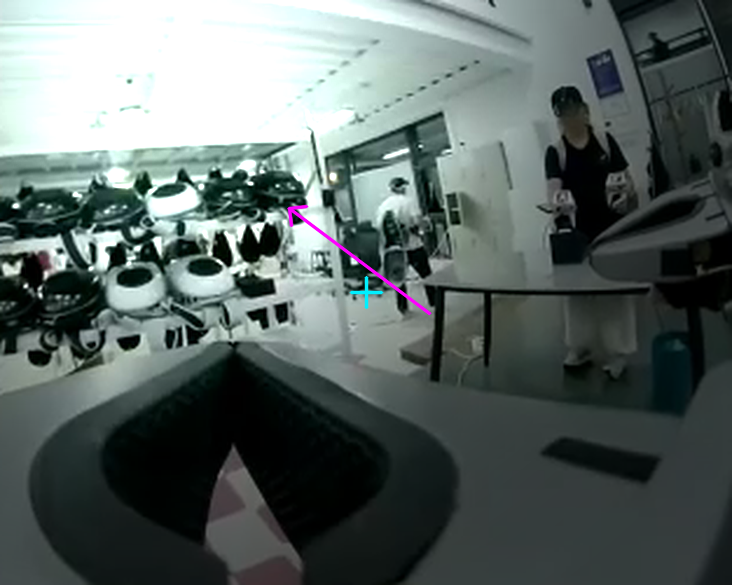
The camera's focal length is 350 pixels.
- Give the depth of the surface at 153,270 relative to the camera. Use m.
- It's about 1.51 m away.
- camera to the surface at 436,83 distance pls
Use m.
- Around 4.53 m.
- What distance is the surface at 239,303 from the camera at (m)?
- It's roughly 1.65 m from the lens.
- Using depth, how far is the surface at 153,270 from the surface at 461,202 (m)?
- Best guess: 3.91 m.
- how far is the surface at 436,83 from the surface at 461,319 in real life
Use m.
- I'd say 3.13 m.
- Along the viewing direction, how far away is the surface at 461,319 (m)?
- The surface at 461,319 sits about 3.82 m away.
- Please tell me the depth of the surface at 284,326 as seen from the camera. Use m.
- It's 2.51 m away.
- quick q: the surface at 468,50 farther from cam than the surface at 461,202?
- Nope
